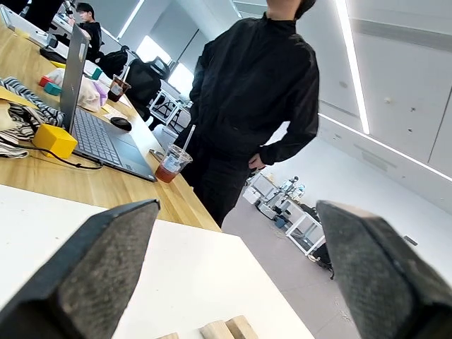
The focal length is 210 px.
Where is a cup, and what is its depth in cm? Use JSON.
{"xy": [176, 159], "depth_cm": 72.7}
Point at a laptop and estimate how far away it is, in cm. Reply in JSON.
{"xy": [106, 144], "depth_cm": 65.1}
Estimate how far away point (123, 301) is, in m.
0.067
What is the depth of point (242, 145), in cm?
90.9
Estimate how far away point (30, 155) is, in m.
0.413
